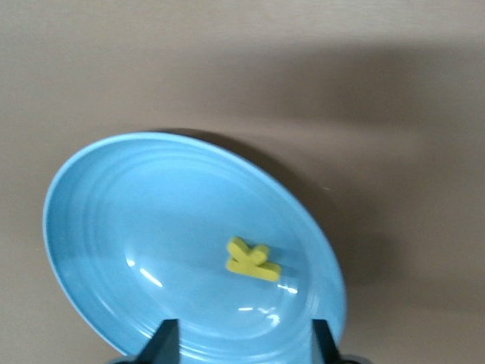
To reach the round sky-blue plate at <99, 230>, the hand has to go left.
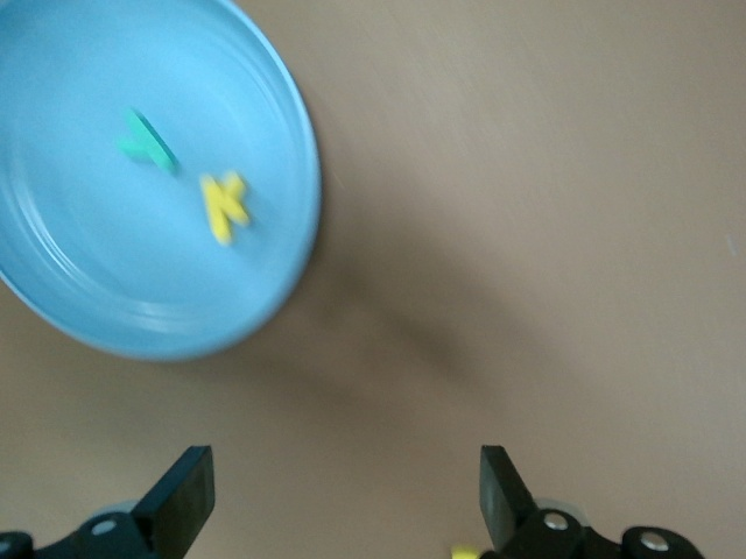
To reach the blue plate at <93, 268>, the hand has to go left.
